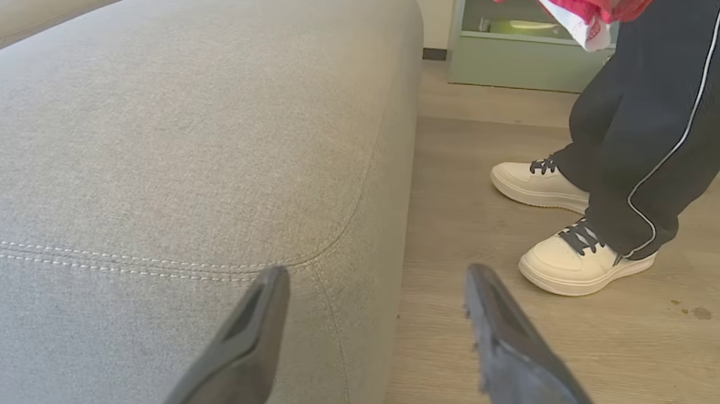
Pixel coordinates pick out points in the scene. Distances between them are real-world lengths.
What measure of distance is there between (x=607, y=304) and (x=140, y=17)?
859mm

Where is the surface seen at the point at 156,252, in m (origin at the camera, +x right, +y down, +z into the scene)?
(-0.136, 0.034, 0.309)

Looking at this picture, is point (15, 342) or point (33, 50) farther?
point (33, 50)

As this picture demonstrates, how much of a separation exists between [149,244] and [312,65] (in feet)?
0.988

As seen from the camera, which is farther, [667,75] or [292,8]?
[292,8]

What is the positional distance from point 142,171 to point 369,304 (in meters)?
0.200

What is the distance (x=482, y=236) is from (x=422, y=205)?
152mm

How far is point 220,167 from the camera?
360 mm

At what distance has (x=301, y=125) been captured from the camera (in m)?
0.421

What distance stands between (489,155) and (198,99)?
89.4cm

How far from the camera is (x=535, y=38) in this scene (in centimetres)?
149.0

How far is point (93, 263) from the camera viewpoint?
30.8 cm

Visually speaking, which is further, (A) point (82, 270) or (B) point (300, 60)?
(B) point (300, 60)

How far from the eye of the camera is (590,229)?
0.766 meters

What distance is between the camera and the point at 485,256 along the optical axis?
2.777 feet

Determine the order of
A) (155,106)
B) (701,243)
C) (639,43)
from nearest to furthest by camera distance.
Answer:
1. (155,106)
2. (639,43)
3. (701,243)

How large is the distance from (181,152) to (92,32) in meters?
0.333

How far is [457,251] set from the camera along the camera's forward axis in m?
0.855

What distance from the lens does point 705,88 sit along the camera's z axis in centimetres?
56.5

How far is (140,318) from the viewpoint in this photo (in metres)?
0.308

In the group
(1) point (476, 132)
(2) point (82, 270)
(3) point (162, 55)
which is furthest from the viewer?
(1) point (476, 132)

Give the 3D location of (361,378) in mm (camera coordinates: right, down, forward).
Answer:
(1, 148, 369)

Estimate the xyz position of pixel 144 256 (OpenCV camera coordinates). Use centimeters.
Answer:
(-14.4, 3.7, 30.8)
